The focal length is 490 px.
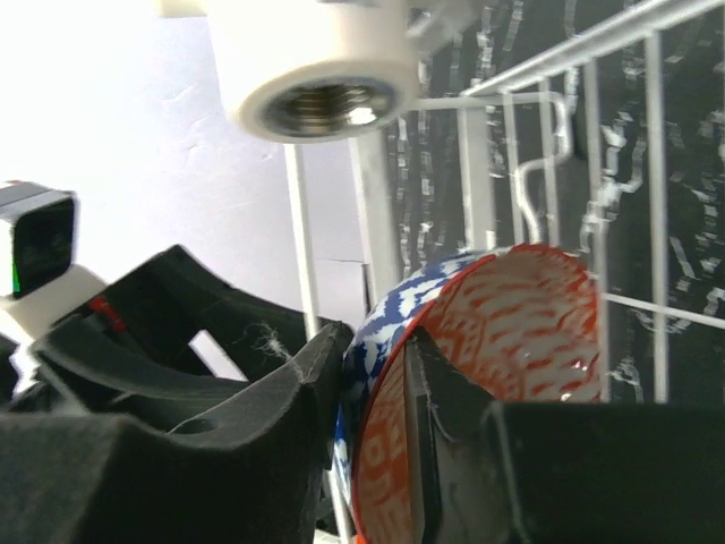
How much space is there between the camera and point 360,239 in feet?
2.212

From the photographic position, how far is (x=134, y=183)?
0.570 m

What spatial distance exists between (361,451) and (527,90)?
223mm

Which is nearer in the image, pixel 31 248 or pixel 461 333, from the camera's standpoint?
pixel 461 333

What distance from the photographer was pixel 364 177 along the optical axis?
0.226 metres

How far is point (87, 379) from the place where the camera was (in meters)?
0.205

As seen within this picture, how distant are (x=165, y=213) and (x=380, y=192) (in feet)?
1.434

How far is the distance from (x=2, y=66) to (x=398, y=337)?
54.9 cm

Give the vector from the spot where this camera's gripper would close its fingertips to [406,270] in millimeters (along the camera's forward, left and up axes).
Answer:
(397, -46, 21)

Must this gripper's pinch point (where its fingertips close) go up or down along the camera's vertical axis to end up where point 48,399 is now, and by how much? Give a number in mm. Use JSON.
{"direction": "down", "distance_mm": 42}

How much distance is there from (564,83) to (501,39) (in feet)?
0.225

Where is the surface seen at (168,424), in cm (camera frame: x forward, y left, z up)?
(21.1, 8.1, -6.4)

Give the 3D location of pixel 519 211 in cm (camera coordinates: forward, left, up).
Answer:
(30.0, -9.8, 3.8)

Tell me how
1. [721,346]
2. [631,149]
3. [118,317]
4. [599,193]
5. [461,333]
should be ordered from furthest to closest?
[118,317] → [599,193] → [631,149] → [721,346] → [461,333]

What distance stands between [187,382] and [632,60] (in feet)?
0.754

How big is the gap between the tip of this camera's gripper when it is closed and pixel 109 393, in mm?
122

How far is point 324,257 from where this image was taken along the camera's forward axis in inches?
26.54

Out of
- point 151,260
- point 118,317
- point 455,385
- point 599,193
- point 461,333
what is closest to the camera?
point 455,385

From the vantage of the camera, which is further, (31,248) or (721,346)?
(31,248)

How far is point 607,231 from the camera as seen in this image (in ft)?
0.742

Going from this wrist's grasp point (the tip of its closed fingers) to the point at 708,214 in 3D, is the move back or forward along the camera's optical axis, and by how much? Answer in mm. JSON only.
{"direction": "forward", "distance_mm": 23}

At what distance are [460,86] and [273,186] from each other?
0.316 metres

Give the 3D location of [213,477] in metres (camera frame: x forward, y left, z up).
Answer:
(0.049, 0.015, -0.020)

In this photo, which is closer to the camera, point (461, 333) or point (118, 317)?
point (461, 333)

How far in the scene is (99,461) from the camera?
3.5 cm

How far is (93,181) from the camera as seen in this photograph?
558 millimetres

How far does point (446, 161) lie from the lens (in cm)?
39.4
